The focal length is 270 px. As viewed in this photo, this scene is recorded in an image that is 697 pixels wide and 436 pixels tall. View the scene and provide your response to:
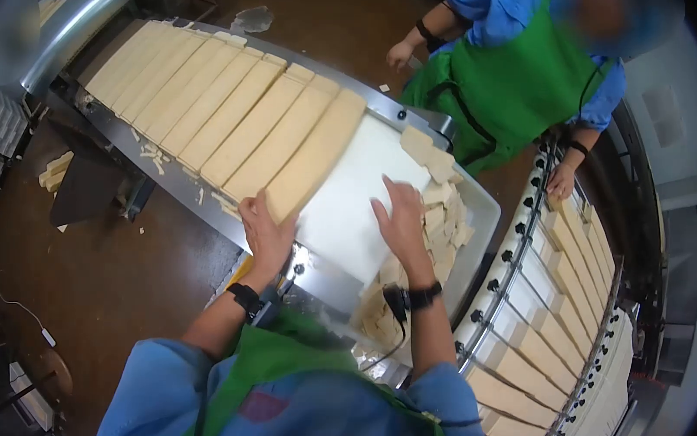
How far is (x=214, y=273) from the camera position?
4.676 ft

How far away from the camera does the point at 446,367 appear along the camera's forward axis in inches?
14.76

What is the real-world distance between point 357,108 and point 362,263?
14.95 inches

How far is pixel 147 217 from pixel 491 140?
1.846m

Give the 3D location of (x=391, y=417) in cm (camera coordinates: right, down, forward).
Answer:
(4.9, 21.4, 22.7)

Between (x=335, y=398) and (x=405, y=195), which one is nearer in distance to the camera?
(x=335, y=398)

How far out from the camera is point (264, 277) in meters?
0.450

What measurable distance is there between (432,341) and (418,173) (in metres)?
0.416

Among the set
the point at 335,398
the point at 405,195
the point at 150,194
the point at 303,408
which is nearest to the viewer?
the point at 303,408

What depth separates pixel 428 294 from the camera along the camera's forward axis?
415 millimetres

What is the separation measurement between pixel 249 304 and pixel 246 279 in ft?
0.153

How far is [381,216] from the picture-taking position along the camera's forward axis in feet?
1.538

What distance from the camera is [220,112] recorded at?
22.62 inches

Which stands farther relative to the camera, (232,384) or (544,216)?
(544,216)

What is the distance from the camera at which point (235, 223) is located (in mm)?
567

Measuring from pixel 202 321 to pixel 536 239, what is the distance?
2.974 feet

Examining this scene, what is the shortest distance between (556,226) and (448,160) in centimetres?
48.9

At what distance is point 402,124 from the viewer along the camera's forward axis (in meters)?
0.682

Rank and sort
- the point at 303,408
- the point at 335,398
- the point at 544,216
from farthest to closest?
the point at 544,216
the point at 335,398
the point at 303,408

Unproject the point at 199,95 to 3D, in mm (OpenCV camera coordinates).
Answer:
(-389, -330, 574)

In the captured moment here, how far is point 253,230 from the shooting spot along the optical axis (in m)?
0.485

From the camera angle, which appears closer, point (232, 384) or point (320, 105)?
point (232, 384)

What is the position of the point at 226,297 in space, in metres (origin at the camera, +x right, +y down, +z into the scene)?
(-0.201, 0.131, 0.395)
